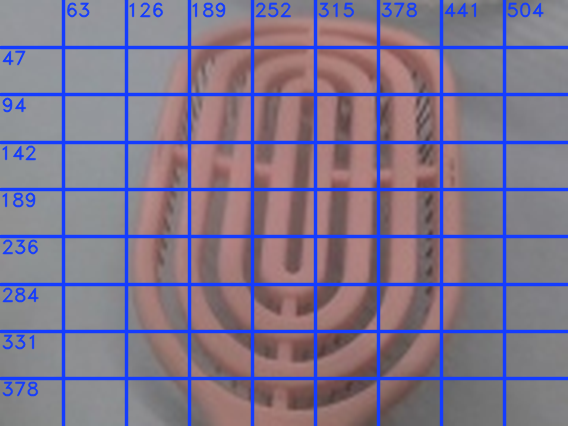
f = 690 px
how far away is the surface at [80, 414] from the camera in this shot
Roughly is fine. approx. 7 inches
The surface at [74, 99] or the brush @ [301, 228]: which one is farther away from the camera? the surface at [74, 99]
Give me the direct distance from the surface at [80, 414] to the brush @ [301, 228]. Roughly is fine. approx. 3 inches
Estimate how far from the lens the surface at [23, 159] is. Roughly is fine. approx. 8 inches
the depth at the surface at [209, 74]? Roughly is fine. approx. 7 inches
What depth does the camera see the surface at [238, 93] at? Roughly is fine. approx. 8 inches
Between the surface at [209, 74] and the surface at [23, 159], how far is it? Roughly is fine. approx. 3 inches
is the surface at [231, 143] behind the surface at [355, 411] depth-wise yes
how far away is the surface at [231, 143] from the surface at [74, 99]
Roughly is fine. approx. 3 inches
